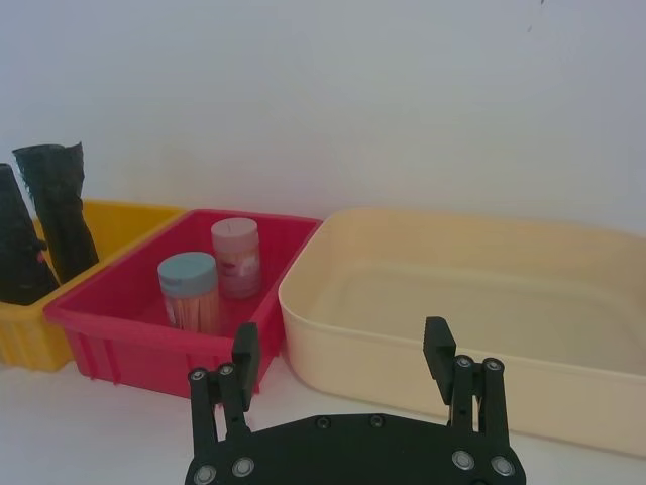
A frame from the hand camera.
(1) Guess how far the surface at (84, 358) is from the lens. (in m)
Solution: 0.337 meters
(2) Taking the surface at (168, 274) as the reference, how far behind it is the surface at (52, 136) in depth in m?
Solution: 0.291 meters
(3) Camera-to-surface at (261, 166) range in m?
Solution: 0.547 meters
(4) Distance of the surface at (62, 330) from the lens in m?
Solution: 0.347 meters
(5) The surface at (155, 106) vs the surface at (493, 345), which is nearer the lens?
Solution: The surface at (493, 345)
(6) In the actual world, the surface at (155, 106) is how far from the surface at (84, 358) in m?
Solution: 0.365 meters
